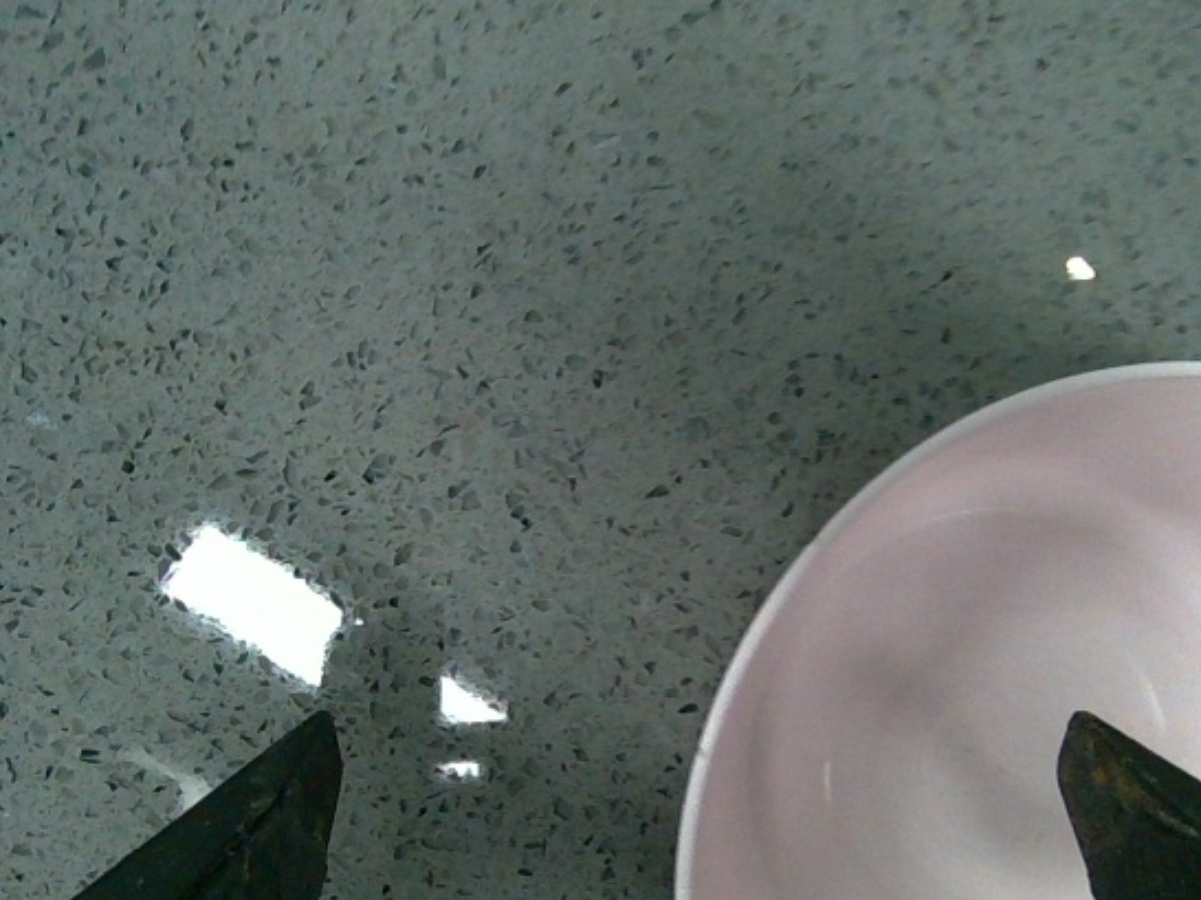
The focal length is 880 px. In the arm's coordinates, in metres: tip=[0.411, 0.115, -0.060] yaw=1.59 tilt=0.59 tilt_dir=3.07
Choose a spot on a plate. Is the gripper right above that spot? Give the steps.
Plate: at (1096, 549)
Where the gripper would land: (648, 700)
Gap right in the picture: about 0.068 m
Gap up in the picture: about 0.024 m
Picture right, in the arm's axes = (cos(yaw), sin(yaw)) = (cos(1.59), sin(1.59)) = (-0.019, 1.000)
Picture up, in the arm's axes = (-sin(yaw), cos(yaw)) = (-1.000, -0.019)
Move = gap right * picture right + gap up * picture up = 0.068 * (-0.019, 1.000) + 0.024 * (-1.000, -0.019) = (-0.025, 0.068) m
New position = tip + move = (0.411, 0.115) + (-0.025, 0.068) = (0.386, 0.183) m
Length of the move = sqrt((-0.025)^2 + 0.068^2) = 0.072 m
Lined up (within 0.02 m)? 0.072 >= 0.02, so no
